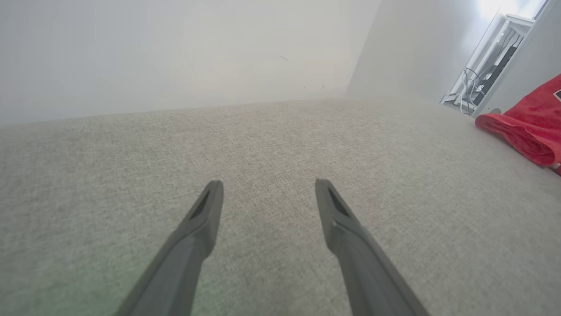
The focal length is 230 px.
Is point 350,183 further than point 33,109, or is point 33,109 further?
point 33,109

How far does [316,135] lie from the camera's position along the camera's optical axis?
217 mm

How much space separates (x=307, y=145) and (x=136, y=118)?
0.15 metres

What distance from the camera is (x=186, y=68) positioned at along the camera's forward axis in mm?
359

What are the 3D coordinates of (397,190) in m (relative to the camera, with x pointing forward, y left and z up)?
(0.172, -0.086, -0.024)

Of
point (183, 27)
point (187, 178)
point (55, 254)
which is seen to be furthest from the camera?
point (183, 27)

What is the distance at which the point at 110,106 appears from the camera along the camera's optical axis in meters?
0.32

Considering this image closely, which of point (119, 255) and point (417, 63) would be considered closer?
point (119, 255)

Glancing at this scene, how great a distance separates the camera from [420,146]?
239 mm

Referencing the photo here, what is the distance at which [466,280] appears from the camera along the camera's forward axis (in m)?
0.13

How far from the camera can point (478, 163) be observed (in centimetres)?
23.9

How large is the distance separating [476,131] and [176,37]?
45.5 cm

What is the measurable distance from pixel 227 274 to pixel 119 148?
4.83 inches

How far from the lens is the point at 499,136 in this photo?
0.33 m

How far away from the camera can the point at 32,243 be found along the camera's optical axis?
9.7 cm

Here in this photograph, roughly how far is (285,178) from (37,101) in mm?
340

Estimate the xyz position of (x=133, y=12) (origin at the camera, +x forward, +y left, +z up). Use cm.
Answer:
(27.8, 19.0, 18.8)

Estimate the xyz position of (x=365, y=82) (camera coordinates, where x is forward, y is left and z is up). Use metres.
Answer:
(0.783, -0.291, 0.258)

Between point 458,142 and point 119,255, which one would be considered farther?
point 458,142

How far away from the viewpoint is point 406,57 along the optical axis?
2.754 ft

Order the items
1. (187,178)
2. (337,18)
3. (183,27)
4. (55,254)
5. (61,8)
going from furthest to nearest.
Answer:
(337,18), (183,27), (61,8), (187,178), (55,254)

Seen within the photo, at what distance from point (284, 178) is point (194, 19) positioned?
0.30 m

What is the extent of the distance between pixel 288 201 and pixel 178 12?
1.057 feet
